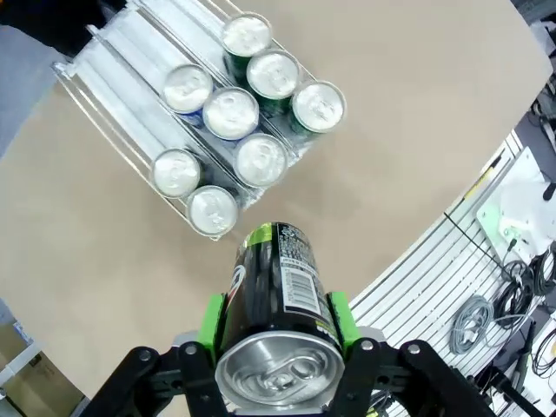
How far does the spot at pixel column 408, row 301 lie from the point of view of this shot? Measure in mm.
611 millimetres
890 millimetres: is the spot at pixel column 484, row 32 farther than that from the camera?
nope
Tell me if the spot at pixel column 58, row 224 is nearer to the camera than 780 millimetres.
yep
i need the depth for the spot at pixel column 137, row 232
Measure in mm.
432 millimetres
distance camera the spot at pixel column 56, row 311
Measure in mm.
436 millimetres
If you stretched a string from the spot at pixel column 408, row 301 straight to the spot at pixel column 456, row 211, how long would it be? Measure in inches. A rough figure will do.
9 inches
